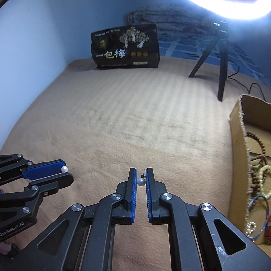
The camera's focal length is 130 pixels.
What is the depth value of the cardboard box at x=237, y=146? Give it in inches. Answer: 5.8in
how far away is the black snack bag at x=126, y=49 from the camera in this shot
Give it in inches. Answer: 13.9in
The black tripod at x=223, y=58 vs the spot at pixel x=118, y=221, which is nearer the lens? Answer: the spot at pixel x=118, y=221
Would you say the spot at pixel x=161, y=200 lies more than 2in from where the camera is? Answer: yes
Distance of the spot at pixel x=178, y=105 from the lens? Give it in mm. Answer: 256mm
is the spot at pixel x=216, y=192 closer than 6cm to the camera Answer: no
